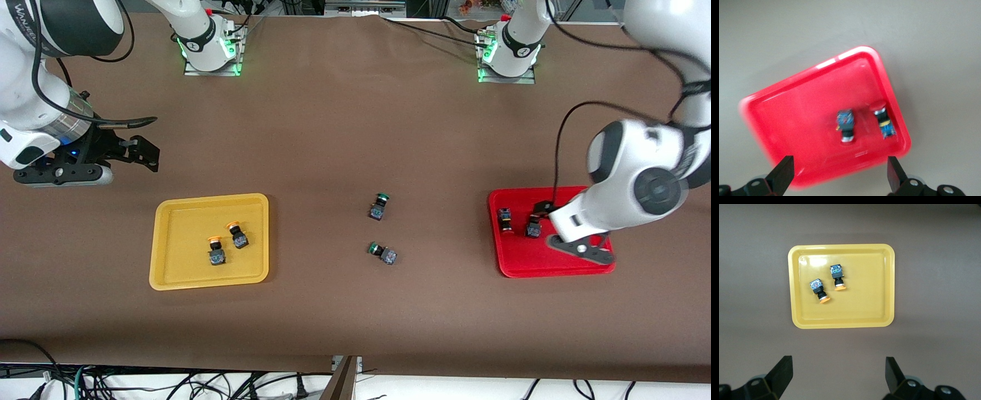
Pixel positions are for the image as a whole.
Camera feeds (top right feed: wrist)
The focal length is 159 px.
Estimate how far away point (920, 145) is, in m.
0.39
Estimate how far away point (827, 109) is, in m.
0.38
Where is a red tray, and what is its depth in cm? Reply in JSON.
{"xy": [793, 122], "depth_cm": 38.9}
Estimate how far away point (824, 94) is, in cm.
36.8
